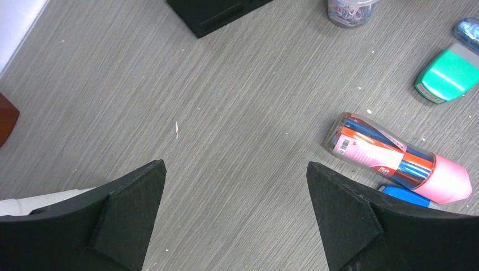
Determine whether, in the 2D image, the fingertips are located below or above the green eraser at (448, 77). below
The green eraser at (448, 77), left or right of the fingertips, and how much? 21.4 cm to the right
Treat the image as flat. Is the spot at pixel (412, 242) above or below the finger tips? below
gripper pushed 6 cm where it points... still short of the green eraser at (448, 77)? yes
